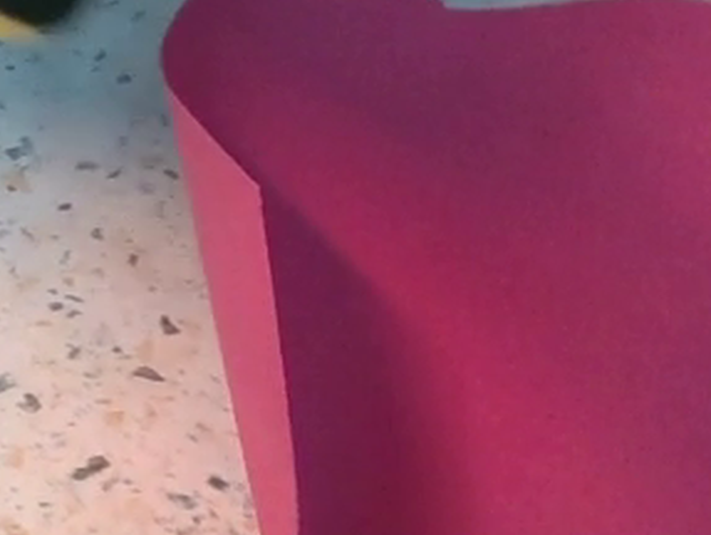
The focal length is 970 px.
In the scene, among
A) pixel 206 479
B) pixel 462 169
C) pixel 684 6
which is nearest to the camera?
pixel 206 479

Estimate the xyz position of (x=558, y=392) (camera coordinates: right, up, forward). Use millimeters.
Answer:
(24, -15, 117)

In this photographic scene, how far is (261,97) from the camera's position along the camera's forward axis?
0.146 meters

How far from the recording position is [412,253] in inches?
5.08

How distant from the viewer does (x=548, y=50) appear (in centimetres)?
15.2

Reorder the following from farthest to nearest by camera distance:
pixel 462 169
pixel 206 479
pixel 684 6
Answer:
1. pixel 684 6
2. pixel 462 169
3. pixel 206 479

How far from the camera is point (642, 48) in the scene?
0.154 meters

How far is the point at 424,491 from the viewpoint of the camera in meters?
0.108

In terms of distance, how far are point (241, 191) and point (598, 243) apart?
48 mm

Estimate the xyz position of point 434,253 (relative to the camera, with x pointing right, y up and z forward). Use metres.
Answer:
(0.010, 0.002, 0.129)

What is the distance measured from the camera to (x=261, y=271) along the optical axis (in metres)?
0.124

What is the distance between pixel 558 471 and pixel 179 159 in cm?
7.1

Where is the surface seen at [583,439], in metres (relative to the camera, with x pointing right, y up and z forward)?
(0.026, -0.020, 0.113)

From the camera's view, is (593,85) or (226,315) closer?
(226,315)

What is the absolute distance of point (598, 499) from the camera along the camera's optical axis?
4.27 inches

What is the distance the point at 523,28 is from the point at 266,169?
48 mm

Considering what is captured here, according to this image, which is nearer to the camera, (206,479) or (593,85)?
(206,479)

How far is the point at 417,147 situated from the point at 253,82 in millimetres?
27

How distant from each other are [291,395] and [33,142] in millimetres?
60

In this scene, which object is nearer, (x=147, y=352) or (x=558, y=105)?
(x=147, y=352)

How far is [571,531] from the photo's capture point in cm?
10.6

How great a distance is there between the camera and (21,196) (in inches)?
5.39

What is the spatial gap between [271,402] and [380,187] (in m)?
0.037
